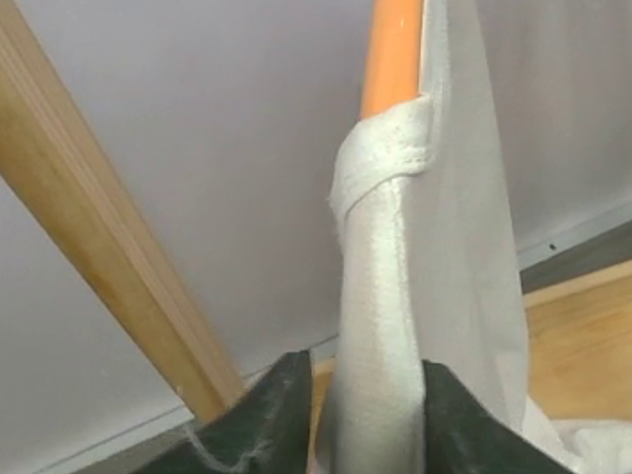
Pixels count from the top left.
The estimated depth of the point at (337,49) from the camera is 0.487 m.
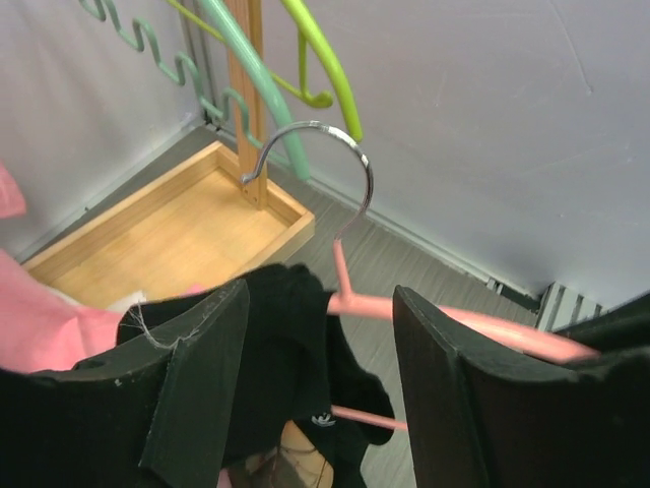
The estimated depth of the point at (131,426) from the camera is 0.060 m.
